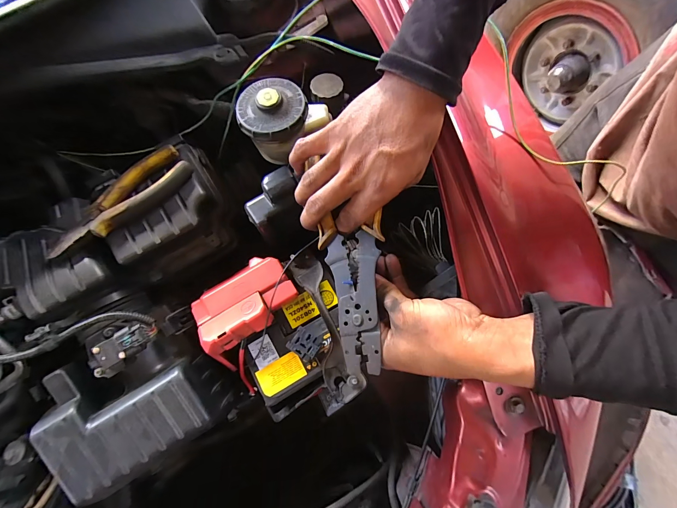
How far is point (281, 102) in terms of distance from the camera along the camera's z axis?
309 mm

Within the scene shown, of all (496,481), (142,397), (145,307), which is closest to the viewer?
(496,481)

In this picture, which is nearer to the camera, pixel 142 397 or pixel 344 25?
pixel 142 397

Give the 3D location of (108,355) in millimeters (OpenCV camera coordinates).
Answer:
(-233, 102, 315)

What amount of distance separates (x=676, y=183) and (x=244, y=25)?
0.478 meters

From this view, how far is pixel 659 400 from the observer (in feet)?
0.682

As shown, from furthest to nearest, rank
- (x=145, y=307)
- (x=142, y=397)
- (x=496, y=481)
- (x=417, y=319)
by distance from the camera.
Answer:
(x=145, y=307)
(x=142, y=397)
(x=496, y=481)
(x=417, y=319)

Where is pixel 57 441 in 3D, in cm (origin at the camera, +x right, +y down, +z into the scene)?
(-27.8, 18.5, 30.8)

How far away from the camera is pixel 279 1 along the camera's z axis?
0.381 meters

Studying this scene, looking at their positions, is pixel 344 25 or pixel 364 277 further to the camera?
pixel 344 25

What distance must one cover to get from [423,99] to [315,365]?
284mm

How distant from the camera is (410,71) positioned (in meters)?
0.234

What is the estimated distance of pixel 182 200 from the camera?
0.329 meters

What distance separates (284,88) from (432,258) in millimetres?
281

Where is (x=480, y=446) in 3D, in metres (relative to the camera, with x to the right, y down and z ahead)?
(0.131, 0.177, 0.287)

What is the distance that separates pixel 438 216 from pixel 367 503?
0.412 metres

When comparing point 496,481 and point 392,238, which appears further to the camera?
point 392,238

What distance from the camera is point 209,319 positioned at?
341 mm

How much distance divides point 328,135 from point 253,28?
0.247m

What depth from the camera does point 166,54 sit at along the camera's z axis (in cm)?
37.1

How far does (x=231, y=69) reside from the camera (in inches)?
15.50

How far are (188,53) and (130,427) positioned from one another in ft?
1.392

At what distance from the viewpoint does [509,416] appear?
0.286m
